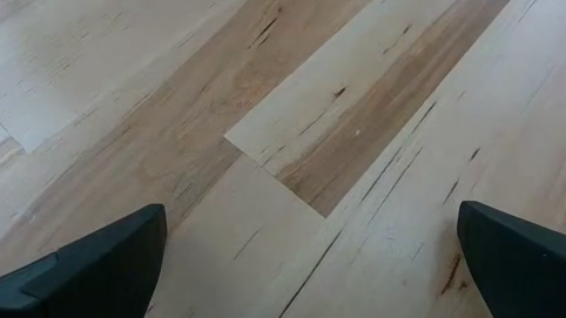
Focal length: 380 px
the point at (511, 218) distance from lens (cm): 9.4
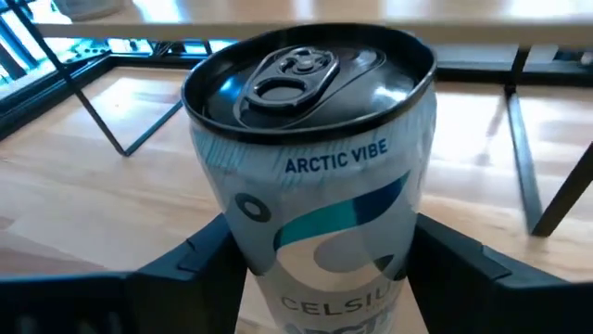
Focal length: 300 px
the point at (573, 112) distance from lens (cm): 29.4
